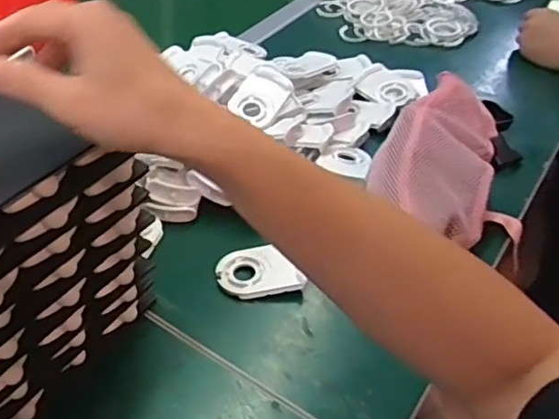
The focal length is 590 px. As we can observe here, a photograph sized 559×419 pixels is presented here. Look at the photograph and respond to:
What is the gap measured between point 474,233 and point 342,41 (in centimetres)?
49.9

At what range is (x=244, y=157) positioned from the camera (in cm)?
30.0

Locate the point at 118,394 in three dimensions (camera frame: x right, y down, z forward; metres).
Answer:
(-0.134, 0.151, 0.468)

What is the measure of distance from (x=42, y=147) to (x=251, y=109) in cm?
39.1

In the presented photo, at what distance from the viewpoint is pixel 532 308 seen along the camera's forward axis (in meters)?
0.35

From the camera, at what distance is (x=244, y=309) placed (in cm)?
55.3

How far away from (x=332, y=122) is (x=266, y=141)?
446mm

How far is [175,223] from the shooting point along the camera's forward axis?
0.62 metres

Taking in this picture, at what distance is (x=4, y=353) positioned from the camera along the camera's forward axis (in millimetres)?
377

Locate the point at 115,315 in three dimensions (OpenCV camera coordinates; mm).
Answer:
(-144, 91, 488)

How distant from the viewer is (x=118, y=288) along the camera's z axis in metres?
0.47

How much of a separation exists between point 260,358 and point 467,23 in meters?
0.72

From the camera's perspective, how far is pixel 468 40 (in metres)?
1.00

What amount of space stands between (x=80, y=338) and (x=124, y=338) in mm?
52

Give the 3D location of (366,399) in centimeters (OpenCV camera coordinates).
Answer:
(6.1, 14.8, 48.9)

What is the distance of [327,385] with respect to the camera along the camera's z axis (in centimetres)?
49.6

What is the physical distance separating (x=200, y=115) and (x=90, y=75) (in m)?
0.06

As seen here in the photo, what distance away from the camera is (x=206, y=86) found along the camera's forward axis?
709 mm
